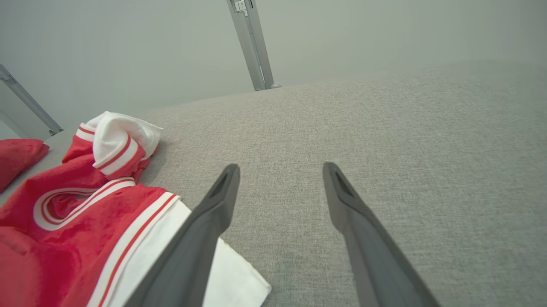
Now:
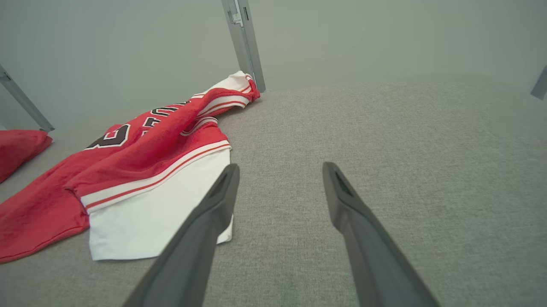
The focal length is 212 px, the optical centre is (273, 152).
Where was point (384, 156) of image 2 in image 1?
[423, 174]
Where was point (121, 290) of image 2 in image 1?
out of view
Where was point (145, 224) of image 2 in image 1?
[130, 262]
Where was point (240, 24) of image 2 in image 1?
[244, 13]
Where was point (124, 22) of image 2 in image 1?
[123, 17]
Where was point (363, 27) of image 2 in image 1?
[381, 10]
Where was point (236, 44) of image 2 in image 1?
[240, 36]
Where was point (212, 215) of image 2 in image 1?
on the gripper
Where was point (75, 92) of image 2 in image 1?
[79, 92]
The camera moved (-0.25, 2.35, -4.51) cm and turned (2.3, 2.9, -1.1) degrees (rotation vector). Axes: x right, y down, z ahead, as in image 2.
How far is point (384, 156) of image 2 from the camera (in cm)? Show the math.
Match in image 1: (423, 174)
Lens distortion: small
Corrected for the turn = (423, 174) rotated by (-2.3, -2.9, 1.1) degrees = (408, 184)
Disparity in y = 184 − 156 = 28 px
Pixels from centre = 184 − 152 = 32 px
Depth = (focal length × move down − pixels from centre × move ahead) / disparity = (212 × 2.35 − 32 × (-4.51)) / 28 = (498.2 − (-144.32)) / 28 = 642.52 / 28 = 22.9 cm
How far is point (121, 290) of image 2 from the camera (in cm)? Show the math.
Match in image 1: out of view, so can't triangulate
Estimated depth ≈ 16.8 cm
